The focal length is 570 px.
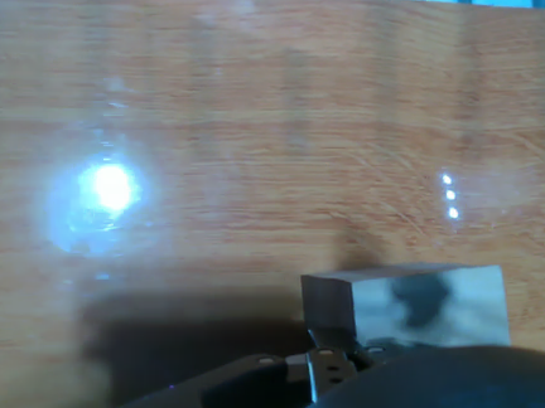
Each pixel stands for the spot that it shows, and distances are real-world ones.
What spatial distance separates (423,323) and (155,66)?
159 mm

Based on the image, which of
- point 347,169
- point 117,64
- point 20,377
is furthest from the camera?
point 347,169

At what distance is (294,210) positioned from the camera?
10.46 inches

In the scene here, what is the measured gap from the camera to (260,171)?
0.863 feet

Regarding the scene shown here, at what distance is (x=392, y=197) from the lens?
10.99 inches

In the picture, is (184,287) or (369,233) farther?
(369,233)

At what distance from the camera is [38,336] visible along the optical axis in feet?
0.760

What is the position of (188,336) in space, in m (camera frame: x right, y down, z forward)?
(-0.037, 0.059, 0.248)

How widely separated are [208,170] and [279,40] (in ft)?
0.233

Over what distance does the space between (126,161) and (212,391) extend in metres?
0.150

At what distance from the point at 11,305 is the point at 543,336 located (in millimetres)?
252

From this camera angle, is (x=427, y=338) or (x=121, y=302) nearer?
(x=427, y=338)

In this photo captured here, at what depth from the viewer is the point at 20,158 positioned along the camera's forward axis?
0.236 meters

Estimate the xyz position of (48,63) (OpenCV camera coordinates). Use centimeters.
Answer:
(-9.7, -6.1, 24.2)

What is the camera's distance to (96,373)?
9.32 inches

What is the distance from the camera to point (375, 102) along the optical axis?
0.922ft

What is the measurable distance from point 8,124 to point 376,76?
6.73 inches

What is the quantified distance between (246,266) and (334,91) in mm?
94

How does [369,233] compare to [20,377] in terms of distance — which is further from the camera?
[369,233]

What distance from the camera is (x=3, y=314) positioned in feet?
0.750

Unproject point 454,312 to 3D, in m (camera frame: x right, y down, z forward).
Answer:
(0.055, 0.033, 0.178)

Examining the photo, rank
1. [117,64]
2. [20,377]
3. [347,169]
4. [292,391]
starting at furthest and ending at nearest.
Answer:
[347,169], [117,64], [20,377], [292,391]

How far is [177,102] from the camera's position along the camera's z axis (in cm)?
25.6
